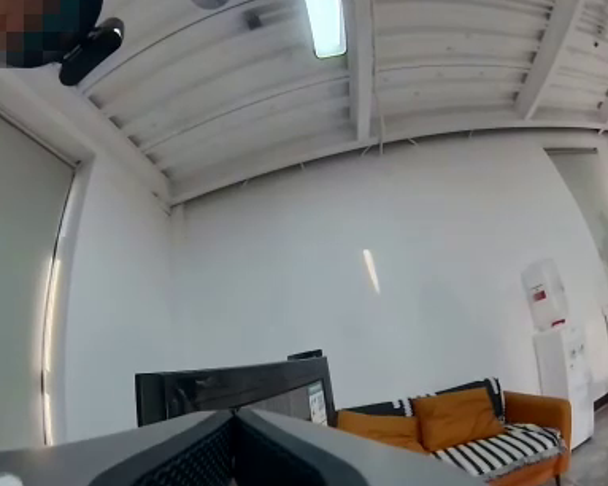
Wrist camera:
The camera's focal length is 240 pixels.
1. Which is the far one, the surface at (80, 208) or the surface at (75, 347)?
surface at (80, 208)
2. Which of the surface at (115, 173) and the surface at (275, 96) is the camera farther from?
surface at (275, 96)
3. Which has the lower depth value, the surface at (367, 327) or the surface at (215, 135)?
surface at (367, 327)
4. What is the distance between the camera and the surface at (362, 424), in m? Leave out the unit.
1.20
